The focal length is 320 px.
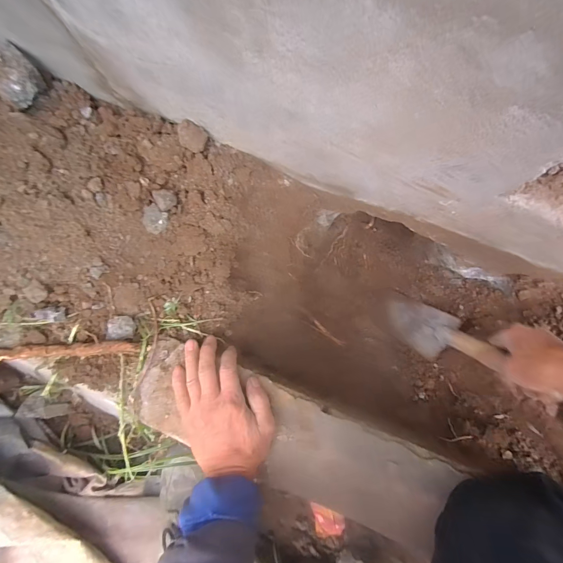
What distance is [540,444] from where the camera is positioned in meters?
0.454

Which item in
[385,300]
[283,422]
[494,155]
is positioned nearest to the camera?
[494,155]

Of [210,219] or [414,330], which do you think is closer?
[210,219]

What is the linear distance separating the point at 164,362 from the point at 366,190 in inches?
13.63

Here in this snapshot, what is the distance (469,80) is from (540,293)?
16.92 inches

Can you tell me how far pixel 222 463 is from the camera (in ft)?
1.206

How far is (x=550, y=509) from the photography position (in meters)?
0.286

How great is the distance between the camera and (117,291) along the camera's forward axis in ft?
1.429

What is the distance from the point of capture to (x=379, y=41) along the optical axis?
18.5 centimetres

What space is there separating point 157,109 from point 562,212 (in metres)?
0.470

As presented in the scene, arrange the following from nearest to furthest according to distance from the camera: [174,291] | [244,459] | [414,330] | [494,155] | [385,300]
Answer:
[494,155], [244,459], [174,291], [414,330], [385,300]

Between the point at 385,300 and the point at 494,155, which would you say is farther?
the point at 385,300

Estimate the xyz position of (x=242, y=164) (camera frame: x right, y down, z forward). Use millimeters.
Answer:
(-55, -161, 433)

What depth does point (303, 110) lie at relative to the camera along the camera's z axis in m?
0.286

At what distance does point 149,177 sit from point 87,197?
0.266 feet

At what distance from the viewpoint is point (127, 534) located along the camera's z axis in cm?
48.8

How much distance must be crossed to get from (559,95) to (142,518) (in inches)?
26.83

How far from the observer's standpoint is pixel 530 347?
363mm

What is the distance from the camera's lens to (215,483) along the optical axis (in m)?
0.330

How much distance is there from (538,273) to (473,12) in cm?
46.1

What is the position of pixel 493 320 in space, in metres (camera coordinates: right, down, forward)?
(0.345, 0.062, 0.529)

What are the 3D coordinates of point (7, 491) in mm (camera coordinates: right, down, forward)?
(-343, 263, 405)

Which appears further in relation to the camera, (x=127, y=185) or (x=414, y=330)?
(x=414, y=330)
